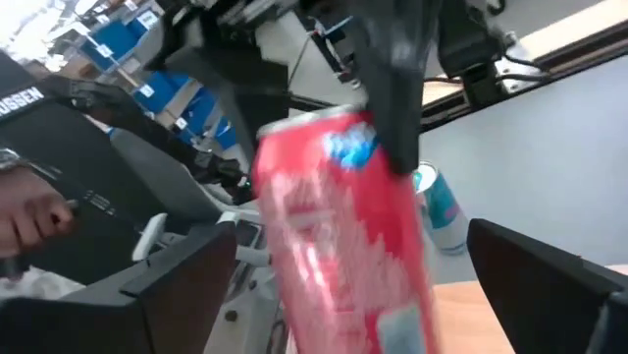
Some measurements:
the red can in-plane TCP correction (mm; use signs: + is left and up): (3, 9)
